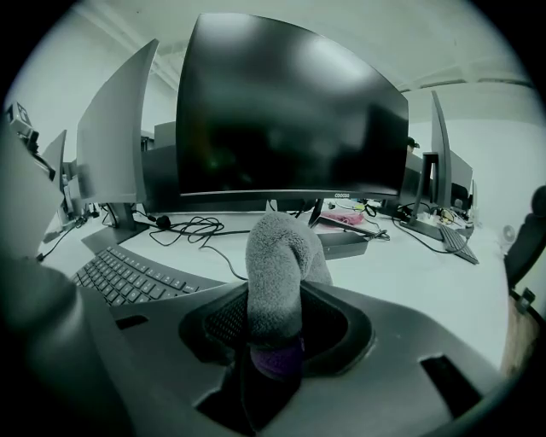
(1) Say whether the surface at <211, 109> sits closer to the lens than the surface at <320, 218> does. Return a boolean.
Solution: True
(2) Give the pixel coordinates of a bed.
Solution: I can't see the bed here.
